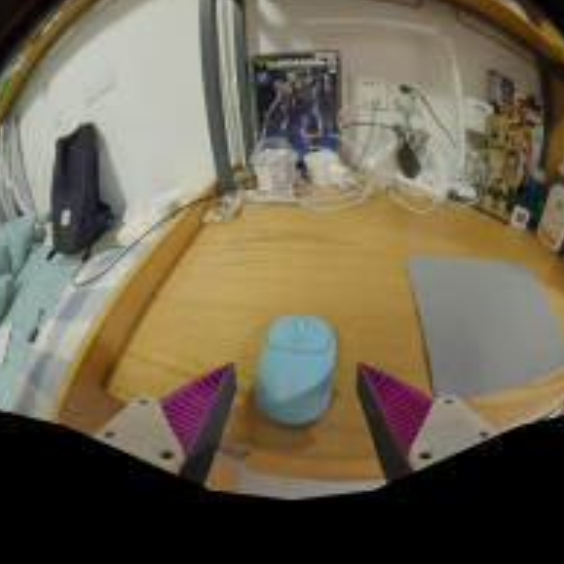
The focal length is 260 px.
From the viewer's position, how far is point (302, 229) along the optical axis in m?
0.393

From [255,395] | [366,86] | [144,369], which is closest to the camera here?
[255,395]

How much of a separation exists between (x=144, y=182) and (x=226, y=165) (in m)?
0.488

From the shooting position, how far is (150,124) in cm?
59.5

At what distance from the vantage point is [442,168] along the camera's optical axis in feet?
1.751

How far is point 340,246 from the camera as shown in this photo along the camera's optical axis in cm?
35.3

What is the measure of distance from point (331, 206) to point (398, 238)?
0.463ft

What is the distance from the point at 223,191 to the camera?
47.7 cm

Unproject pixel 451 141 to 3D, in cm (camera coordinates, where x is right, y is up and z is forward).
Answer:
(42.3, 34.7, 46.0)

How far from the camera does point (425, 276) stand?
29.3 cm

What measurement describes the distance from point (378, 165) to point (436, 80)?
324mm

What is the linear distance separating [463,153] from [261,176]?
47.8cm

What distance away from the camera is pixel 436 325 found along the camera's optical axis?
238mm

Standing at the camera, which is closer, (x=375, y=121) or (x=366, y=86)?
(x=366, y=86)

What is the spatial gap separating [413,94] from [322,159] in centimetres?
30.3

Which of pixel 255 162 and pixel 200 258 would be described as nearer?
pixel 200 258

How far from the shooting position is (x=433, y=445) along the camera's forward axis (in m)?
0.064

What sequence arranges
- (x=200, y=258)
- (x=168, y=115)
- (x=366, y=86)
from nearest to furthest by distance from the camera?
1. (x=200, y=258)
2. (x=366, y=86)
3. (x=168, y=115)

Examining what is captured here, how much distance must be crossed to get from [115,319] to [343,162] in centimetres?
57.8

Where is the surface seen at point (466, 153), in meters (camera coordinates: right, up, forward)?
(0.487, 0.335, 0.477)

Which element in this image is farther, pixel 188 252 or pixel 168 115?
pixel 168 115

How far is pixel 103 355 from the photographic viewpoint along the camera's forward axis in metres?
0.224

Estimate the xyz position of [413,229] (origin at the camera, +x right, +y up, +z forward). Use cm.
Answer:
(21.5, 8.4, 37.4)
